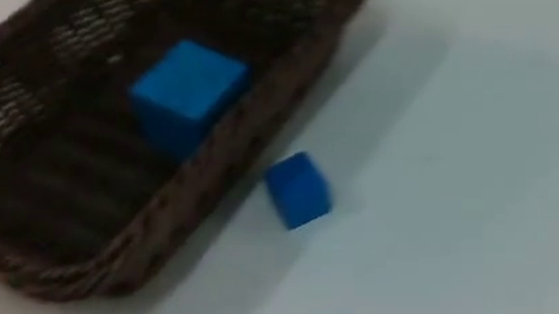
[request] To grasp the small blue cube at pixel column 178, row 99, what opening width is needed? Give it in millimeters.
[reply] 68 millimeters wide.
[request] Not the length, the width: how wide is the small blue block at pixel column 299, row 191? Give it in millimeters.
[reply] 32 millimeters wide.
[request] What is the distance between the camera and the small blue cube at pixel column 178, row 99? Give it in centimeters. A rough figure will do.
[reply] 48 centimeters.
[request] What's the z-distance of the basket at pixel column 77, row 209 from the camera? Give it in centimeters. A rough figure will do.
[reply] Somewhere near 50 centimeters.
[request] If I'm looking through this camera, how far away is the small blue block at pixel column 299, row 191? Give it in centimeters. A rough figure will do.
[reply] It's roughly 48 centimeters from the lens.
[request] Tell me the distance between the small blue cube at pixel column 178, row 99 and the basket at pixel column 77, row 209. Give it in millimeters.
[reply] Just about 97 millimeters.
